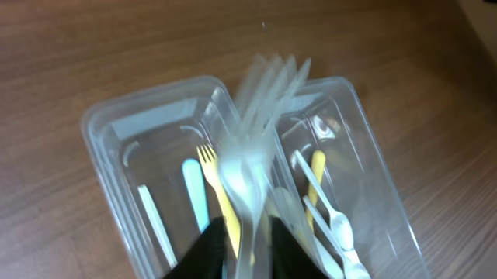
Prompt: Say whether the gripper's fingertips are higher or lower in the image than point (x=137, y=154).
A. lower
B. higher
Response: A

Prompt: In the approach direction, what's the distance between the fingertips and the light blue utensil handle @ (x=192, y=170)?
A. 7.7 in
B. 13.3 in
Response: A

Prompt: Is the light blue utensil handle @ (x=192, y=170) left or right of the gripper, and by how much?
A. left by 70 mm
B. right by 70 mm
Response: A

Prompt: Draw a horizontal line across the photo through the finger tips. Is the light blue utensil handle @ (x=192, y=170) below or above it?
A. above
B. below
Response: A

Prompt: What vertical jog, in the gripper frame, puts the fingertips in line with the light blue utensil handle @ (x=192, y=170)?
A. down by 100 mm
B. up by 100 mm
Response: A

